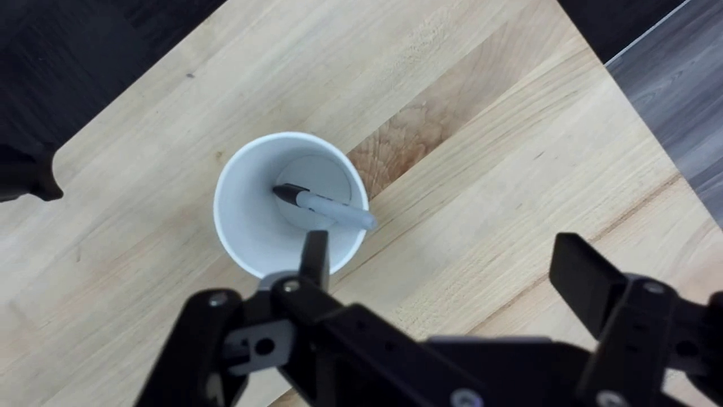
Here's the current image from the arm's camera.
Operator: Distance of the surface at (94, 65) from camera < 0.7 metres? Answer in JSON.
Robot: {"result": false}
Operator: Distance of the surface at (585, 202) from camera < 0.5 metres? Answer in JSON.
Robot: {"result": true}
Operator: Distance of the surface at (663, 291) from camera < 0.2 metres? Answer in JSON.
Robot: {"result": true}
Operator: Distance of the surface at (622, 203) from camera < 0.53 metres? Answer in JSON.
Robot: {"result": true}
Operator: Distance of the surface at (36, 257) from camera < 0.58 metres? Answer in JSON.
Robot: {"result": true}
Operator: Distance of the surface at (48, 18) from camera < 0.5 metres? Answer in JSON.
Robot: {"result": false}
